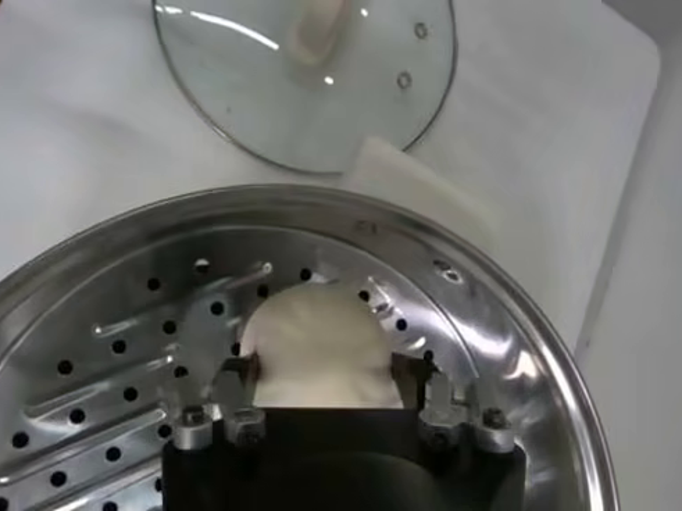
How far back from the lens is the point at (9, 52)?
Roughly 326 mm from the viewpoint.

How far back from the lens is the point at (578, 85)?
Roughly 503 mm from the viewpoint.

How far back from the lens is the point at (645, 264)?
Roughly 464 mm from the viewpoint.

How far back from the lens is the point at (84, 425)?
Roughly 200 mm from the viewpoint.

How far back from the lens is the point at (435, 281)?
Roughly 228 mm from the viewpoint.

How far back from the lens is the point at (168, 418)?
Roughly 212 mm from the viewpoint.

